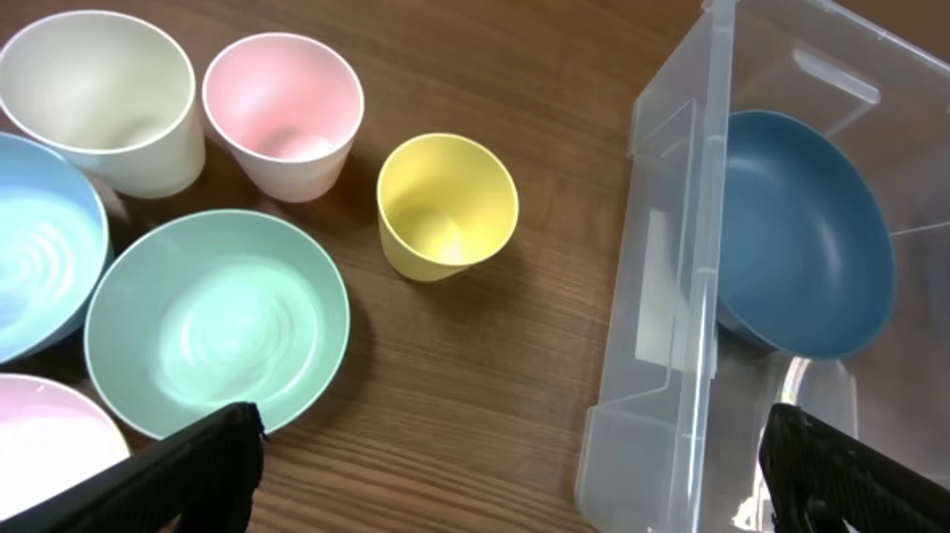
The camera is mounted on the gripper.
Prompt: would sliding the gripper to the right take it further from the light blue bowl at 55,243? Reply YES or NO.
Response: YES.

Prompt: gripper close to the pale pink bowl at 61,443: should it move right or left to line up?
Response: Left.

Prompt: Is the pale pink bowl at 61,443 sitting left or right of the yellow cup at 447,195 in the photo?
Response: Left.

